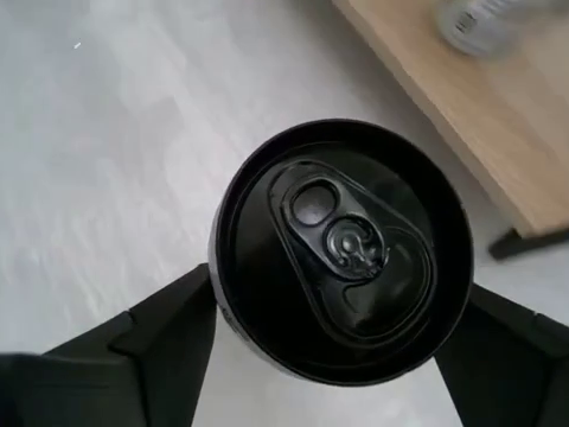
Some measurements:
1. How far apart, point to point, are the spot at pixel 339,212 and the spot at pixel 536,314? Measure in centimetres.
4.4
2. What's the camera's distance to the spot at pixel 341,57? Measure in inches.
11.0
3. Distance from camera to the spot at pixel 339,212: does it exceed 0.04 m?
yes
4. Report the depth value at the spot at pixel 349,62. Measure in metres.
0.279
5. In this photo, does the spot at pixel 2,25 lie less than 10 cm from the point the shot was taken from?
no
